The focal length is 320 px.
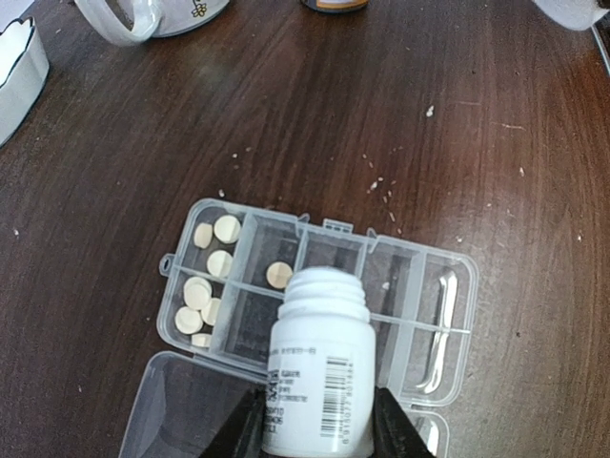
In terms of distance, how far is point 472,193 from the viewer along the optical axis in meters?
0.154

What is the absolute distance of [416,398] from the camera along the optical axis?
0.407ft

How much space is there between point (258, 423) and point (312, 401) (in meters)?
0.019

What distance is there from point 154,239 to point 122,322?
0.045 metres

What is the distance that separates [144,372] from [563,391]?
216 mm

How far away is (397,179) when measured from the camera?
15.5 cm

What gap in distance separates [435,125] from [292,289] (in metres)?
0.129

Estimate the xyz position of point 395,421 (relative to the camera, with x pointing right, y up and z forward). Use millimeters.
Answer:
(21, -47, 72)

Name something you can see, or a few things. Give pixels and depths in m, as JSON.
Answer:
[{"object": "white bottle", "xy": [319, 382], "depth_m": 0.076}, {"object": "hinged lid", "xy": [181, 410], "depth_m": 0.124}]

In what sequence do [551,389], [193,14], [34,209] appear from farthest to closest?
1. [193,14]
2. [34,209]
3. [551,389]

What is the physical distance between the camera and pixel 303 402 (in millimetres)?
74

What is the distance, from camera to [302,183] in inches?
6.10

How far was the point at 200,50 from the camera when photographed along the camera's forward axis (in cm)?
18.4

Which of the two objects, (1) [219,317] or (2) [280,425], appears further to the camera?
(1) [219,317]

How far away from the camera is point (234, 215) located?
141 millimetres

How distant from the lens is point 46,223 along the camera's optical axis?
151 millimetres

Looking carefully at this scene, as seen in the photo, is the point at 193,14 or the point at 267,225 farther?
the point at 193,14

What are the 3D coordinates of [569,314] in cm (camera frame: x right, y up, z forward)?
(14.0, -4.1, 13.5)
